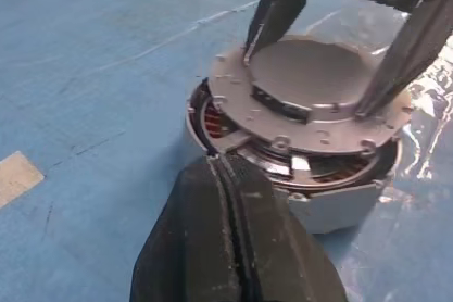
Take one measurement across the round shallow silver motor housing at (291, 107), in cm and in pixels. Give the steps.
Physical size ≈ 9.5 cm
Opposite edges: (220, 55), (389, 179)
Size in the image = √((389 − 220)² + (179 − 55)²) = 210 px
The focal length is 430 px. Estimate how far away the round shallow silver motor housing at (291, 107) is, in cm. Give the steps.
Depth = focal length × physical size ÷ size in the image = 430 × 9.5 ÷ 210 = 19.5 cm
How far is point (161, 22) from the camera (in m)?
0.325
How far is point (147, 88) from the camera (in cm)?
25.8
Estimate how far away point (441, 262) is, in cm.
17.8
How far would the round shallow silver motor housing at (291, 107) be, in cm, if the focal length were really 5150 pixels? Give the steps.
Depth = focal length × physical size ÷ size in the image = 5150 × 9.5 ÷ 210 = 233.0 cm
